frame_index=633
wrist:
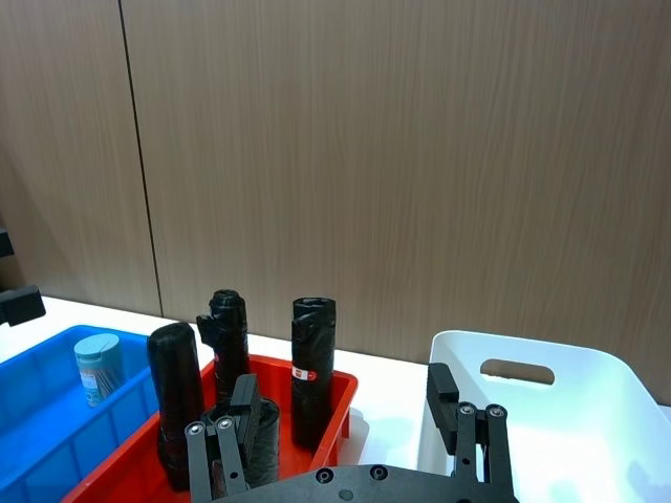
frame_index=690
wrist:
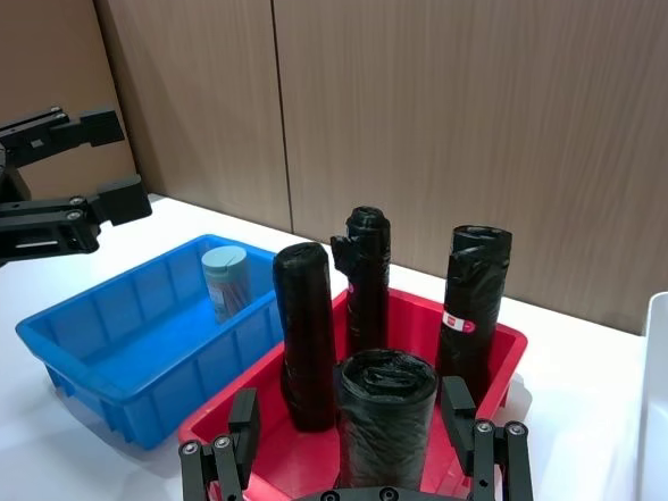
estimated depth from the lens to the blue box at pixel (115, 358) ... 18.7 inches
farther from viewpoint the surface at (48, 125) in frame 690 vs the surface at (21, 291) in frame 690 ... the surface at (21, 291) in frame 690
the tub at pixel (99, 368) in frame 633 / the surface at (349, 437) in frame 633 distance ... 12.1 inches
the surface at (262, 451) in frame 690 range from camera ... 14.3 inches
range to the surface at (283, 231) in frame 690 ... 29.6 inches
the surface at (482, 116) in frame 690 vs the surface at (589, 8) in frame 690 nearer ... the surface at (589, 8) in frame 690
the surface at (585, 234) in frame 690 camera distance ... 18.7 inches
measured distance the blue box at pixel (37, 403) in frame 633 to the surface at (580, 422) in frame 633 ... 25.3 inches
